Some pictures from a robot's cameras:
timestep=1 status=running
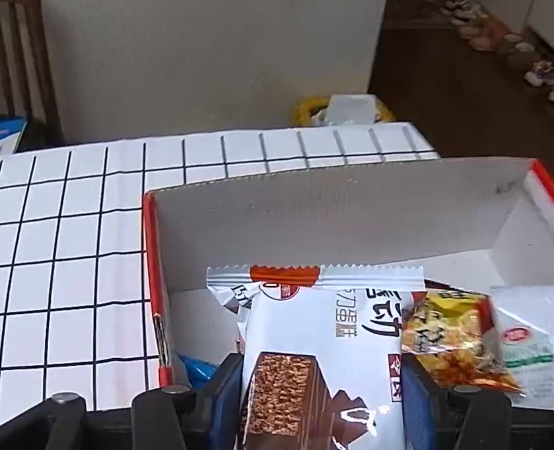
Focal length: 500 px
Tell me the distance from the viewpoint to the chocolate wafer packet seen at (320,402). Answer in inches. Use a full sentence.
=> Seen from the camera, the chocolate wafer packet seen at (320,402) lies at a depth of 5.3 inches.
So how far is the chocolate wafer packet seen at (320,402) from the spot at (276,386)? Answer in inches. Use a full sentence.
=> The 3D distance between the chocolate wafer packet seen at (320,402) and the spot at (276,386) comes to 0.5 inches.
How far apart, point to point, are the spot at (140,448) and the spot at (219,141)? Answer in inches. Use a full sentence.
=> The distance of the spot at (140,448) from the spot at (219,141) is about 16.9 inches.
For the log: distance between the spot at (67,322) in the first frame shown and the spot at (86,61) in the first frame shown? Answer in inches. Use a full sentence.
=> In the real scene, the spot at (67,322) in the first frame shown and the spot at (86,61) in the first frame shown are separated by 35.6 inches, point to point.
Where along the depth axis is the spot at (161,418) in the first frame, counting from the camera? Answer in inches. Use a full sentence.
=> The z-distance from the camera to the spot at (161,418) in the first frame is 3.6 inches.
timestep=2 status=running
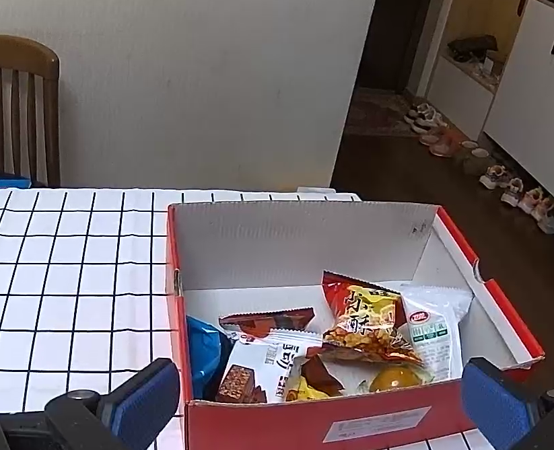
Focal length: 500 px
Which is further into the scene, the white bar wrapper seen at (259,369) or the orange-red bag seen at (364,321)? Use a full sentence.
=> Between the white bar wrapper seen at (259,369) and the orange-red bag seen at (364,321), the object deeper in the scene is the orange-red bag.
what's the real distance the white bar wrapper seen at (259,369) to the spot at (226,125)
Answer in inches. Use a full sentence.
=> The distance separating the white bar wrapper seen at (259,369) and the spot at (226,125) is roughly 41.8 inches.
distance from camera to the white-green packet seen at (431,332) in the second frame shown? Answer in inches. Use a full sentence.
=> As far as I can tell, the white-green packet seen at (431,332) in the second frame shown is 16.6 inches from the camera.
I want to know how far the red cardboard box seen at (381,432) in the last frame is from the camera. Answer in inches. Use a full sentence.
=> As far as I can tell, the red cardboard box seen at (381,432) in the last frame is 14.2 inches from the camera.
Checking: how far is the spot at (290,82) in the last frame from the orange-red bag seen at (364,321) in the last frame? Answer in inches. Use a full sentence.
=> Between the spot at (290,82) in the last frame and the orange-red bag seen at (364,321) in the last frame, the distance is 39.5 inches.
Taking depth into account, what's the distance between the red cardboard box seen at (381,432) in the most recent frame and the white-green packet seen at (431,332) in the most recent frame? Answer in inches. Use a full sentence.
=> distance from the red cardboard box seen at (381,432) in the most recent frame to the white-green packet seen at (431,332) in the most recent frame is roughly 4.2 inches
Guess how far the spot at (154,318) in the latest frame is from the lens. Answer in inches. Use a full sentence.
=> The distance from the camera to the spot at (154,318) in the latest frame is 18.7 inches.
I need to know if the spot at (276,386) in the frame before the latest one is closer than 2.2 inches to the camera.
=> No
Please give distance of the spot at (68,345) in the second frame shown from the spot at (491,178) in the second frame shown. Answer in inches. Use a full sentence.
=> The direct distance between the spot at (68,345) in the second frame shown and the spot at (491,178) in the second frame shown works out to 92.0 inches.
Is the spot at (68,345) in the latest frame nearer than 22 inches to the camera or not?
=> Yes
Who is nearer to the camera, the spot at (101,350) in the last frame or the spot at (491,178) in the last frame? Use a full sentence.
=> From the camera's viewpoint, the closer of the spot at (101,350) in the last frame and the spot at (491,178) in the last frame is the spot at (101,350) in the last frame.
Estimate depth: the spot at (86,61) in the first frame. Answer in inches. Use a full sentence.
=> Along the camera's viewing axis, the spot at (86,61) in the first frame is 42.4 inches out.
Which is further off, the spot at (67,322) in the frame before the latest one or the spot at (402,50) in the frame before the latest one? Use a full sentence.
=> From the camera's viewpoint, the farther of the spot at (67,322) in the frame before the latest one and the spot at (402,50) in the frame before the latest one is the spot at (402,50) in the frame before the latest one.
